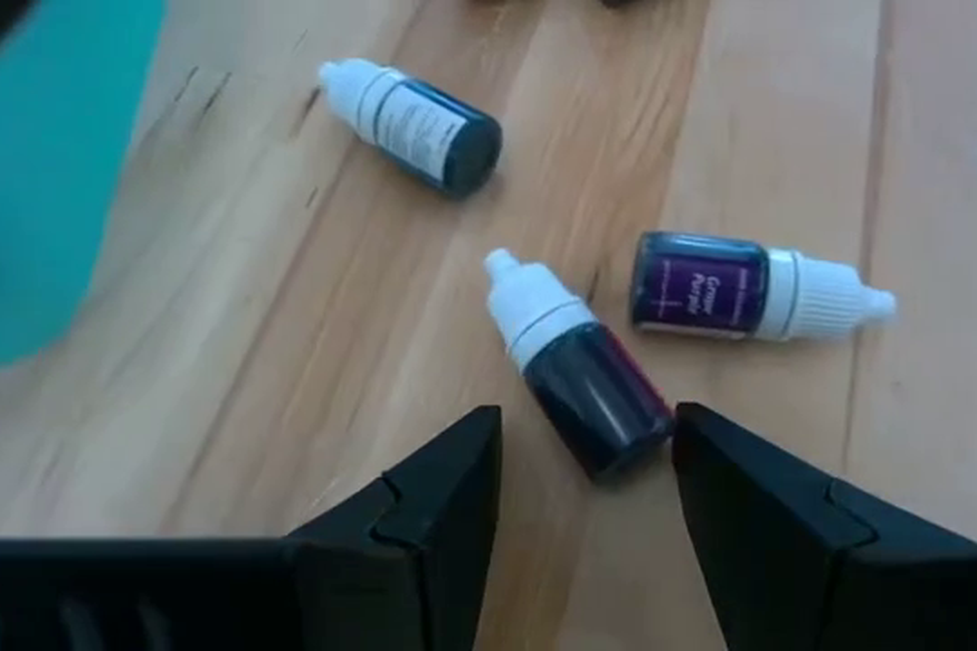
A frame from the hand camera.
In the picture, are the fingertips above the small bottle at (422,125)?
no
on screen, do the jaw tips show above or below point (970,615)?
above
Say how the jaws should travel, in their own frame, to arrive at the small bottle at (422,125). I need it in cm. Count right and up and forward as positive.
(-3.4, +5.4, +3.4)
